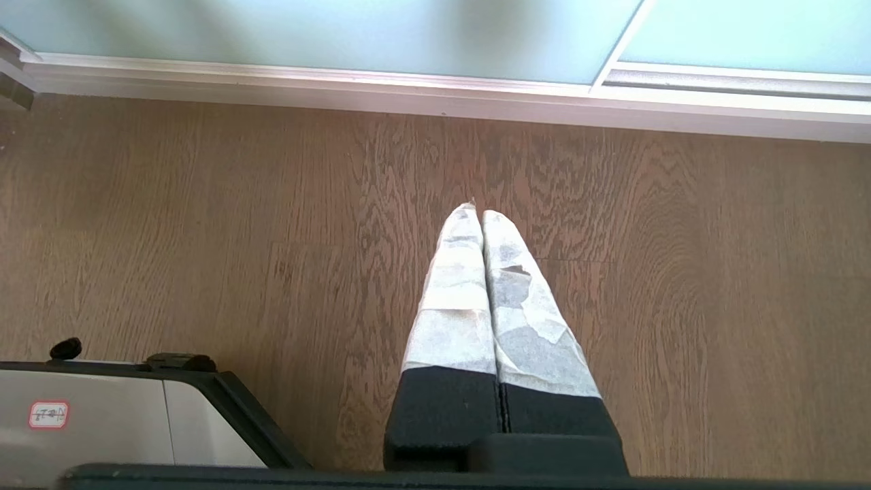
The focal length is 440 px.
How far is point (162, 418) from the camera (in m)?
0.39
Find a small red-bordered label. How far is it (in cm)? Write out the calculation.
Position in the image: (48, 414)
Edges: (29, 415), (68, 415)
Size in the image = 68 - 29 = 39 px
True size ~ 3.3 cm
Distance from the camera = focal length * true size / size in the image = 440 * 3.3 / 39 = 37.2 cm
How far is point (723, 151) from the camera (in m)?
0.70
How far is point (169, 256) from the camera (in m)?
0.67
